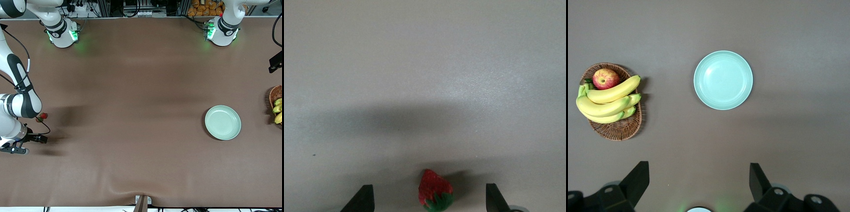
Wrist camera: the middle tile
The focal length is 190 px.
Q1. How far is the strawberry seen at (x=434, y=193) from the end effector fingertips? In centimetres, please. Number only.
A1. 0.7

